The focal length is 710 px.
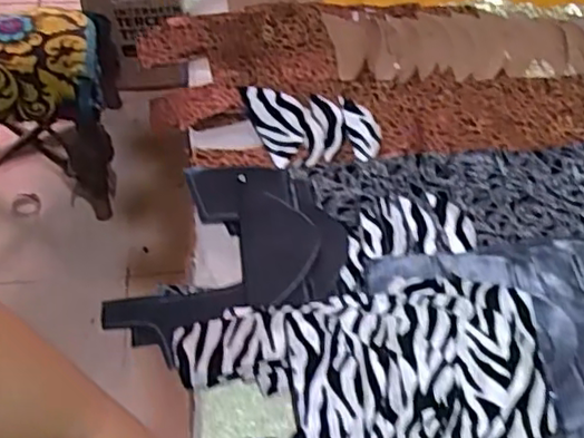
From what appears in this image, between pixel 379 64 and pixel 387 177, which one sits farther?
pixel 379 64

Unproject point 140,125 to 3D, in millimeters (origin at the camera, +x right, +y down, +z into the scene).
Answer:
(-345, -217, 1663)

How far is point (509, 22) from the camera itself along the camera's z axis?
2.694 feet

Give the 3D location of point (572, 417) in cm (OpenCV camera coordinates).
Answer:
(22.5, 15.9, 56.6)

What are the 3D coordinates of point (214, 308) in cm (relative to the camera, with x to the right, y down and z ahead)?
(-6.5, 7.5, 61.6)

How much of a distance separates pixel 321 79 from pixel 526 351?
36.1 centimetres

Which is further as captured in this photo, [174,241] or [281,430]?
[174,241]

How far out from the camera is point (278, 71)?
788 millimetres

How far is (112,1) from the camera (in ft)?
5.084

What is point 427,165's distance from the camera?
69.6 cm

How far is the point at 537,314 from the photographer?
1.967 ft

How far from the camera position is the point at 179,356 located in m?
0.601

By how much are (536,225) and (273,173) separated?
258 mm

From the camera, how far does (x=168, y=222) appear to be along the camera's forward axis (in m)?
1.580

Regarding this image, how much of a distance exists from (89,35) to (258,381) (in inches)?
39.00

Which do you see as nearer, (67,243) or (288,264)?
(288,264)

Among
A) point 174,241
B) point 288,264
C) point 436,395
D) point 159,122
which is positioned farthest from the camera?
point 174,241

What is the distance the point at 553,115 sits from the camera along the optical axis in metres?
0.745

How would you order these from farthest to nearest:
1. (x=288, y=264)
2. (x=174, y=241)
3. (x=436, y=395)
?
1. (x=174, y=241)
2. (x=288, y=264)
3. (x=436, y=395)

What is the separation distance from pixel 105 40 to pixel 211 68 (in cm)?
89.1

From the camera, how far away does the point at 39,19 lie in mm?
1365

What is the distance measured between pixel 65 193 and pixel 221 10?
0.888 metres

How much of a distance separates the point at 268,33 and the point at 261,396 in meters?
0.408
